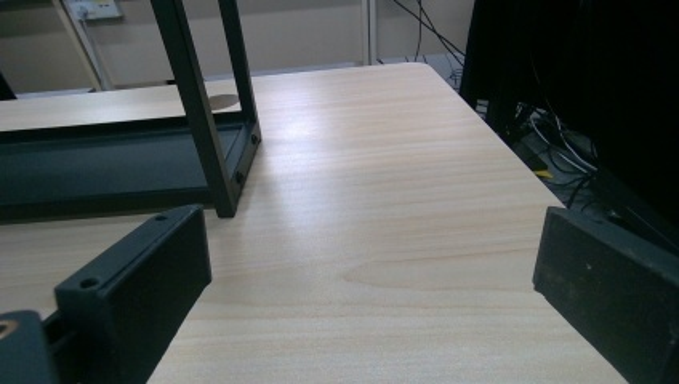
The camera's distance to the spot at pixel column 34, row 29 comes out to 3.8 feet.
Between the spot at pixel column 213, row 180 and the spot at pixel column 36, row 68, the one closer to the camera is the spot at pixel column 213, row 180.
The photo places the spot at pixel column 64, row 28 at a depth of 3.8 feet.
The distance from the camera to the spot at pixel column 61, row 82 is 4.1 feet.
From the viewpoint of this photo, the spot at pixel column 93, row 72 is 4.1 feet away.
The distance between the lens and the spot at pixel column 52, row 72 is 4.0 feet.
